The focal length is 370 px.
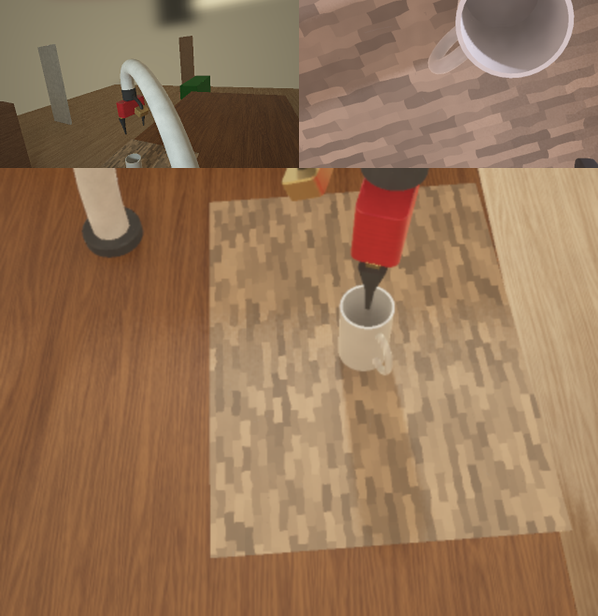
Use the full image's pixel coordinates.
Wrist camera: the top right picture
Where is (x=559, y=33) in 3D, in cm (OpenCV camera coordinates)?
(6.8, -3.1, 22.3)

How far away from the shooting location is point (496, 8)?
0.996 feet

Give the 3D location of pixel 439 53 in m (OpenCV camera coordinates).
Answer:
(-0.007, -0.022, 0.274)

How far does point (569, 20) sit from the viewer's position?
0.208 m

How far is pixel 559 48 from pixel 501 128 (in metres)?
0.157

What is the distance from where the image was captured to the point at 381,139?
1.214 ft

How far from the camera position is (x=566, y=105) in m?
0.343

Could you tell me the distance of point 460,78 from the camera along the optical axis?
337mm

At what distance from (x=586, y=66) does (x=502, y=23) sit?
0.285 ft

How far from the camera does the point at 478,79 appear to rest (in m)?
0.337

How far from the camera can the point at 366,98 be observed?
35.2cm

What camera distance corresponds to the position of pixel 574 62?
324mm

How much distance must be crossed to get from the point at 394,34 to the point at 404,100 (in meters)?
0.065
